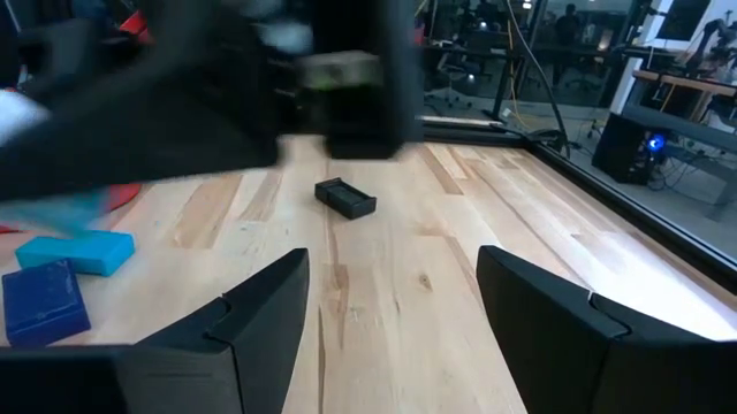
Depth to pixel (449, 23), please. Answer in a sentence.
Its depth is about 356.1 centimeters.

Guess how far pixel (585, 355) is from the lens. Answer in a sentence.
Its depth is about 6.3 centimeters.

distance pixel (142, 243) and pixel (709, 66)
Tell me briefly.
Just about 394.1 centimeters.

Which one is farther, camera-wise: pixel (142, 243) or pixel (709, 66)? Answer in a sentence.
Pixel (709, 66) lies farther out.

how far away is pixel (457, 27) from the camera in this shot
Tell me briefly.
Looks like 357.4 centimeters.

